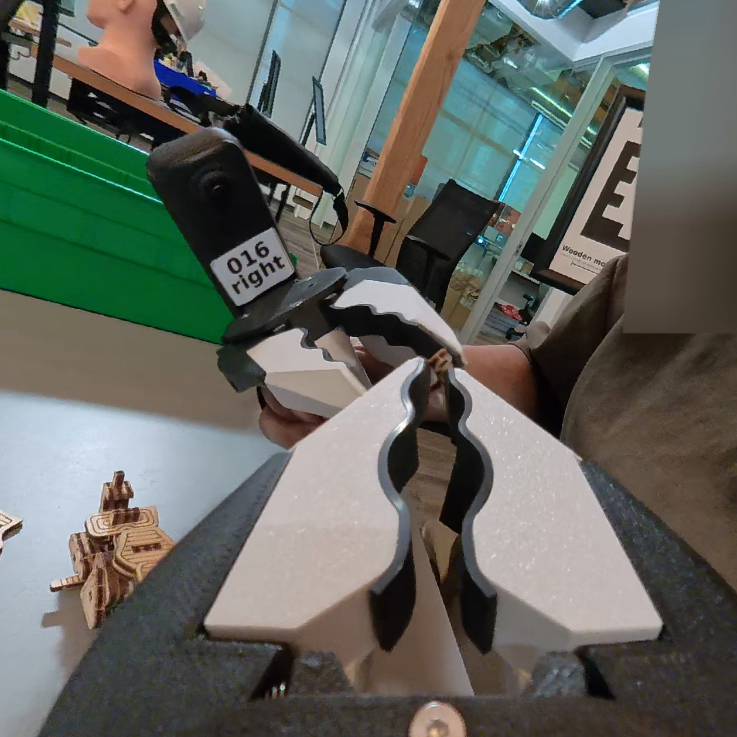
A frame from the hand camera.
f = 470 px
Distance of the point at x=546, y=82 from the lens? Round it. 471 cm
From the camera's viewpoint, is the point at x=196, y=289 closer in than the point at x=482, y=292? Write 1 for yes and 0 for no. 1
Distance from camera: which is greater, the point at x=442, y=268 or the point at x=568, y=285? The point at x=442, y=268
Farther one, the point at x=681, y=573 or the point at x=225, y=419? The point at x=225, y=419
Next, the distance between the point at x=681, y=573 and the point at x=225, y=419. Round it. 32 cm
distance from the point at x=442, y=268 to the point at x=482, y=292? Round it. 192 cm
